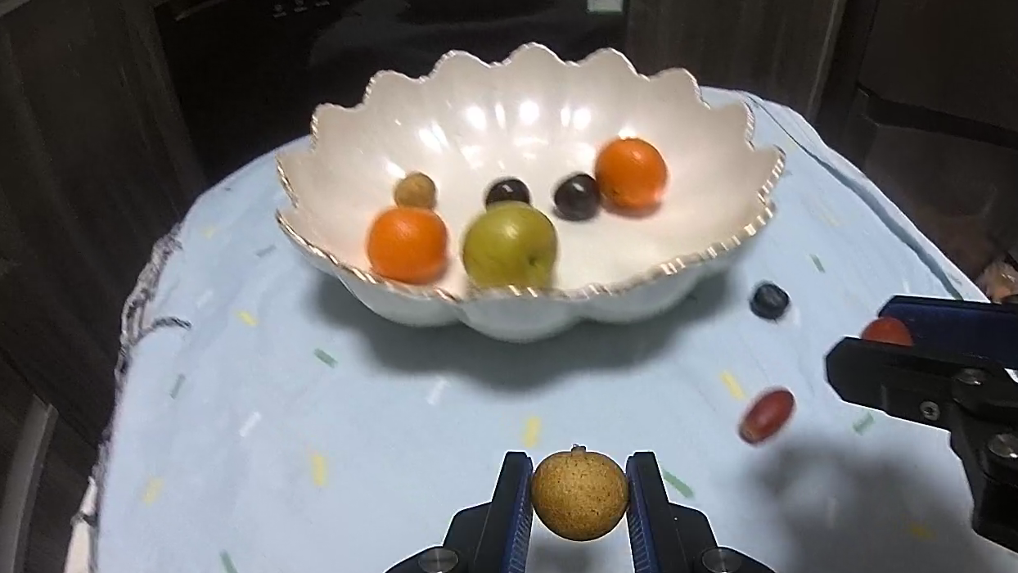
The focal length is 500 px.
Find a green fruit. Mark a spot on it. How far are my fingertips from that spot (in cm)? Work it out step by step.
Where the fingertips would meet: pixel (578, 470), depth ≈ 13.1 cm
Green fruit: pixel (509, 245), depth ≈ 22.5 cm
Forward = object depth − fingertip depth = 22.5 − 13.1 = 9.4 cm
Right of the fingertips ≈ -3.1 cm
Down from the fingertips ≈ -7.7 cm
Total distance = √(forward² + right² + down²) = √(9.4² + (-3.1)² + (-7.7)²) = 12.5 cm
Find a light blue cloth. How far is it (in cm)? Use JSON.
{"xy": [299, 438], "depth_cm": 20.2}
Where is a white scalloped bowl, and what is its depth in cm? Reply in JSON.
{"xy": [532, 116], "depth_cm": 36.0}
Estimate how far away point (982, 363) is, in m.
0.09
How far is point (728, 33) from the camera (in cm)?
56.6
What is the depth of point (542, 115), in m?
0.36
